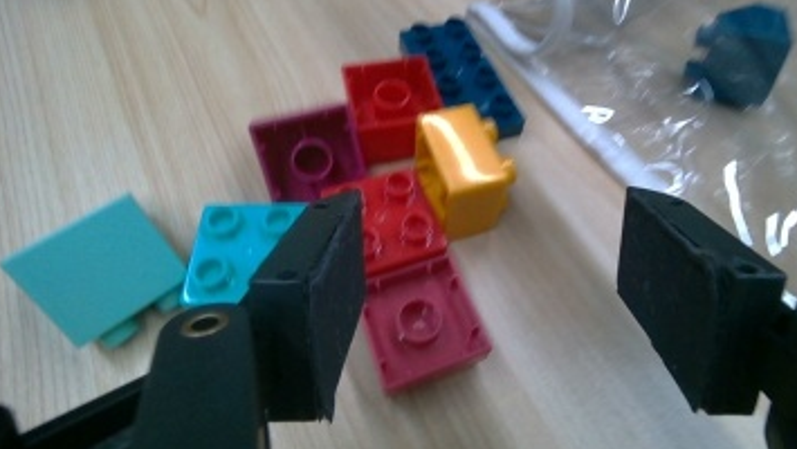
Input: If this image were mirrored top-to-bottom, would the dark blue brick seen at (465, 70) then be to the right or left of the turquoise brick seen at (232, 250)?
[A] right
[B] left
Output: A
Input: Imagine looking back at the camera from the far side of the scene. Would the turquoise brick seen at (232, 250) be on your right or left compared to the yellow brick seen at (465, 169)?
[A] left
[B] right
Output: B
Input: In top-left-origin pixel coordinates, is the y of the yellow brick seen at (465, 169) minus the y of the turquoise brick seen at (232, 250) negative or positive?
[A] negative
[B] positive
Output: A
